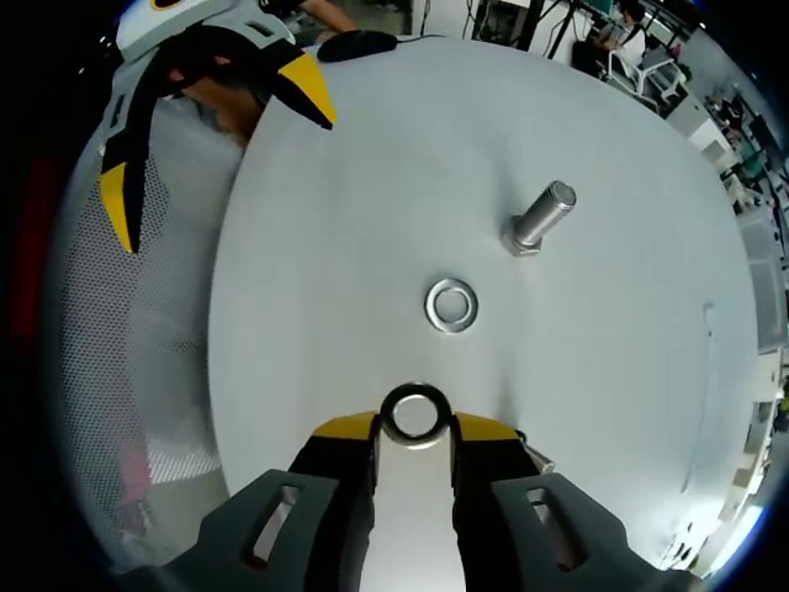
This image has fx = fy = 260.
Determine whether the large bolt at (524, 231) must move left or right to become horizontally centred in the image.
left
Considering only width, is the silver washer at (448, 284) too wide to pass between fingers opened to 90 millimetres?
no
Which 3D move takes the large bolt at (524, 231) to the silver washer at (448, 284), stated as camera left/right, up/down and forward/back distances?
left by 51 millimetres, down by 36 millimetres, forward by 14 millimetres
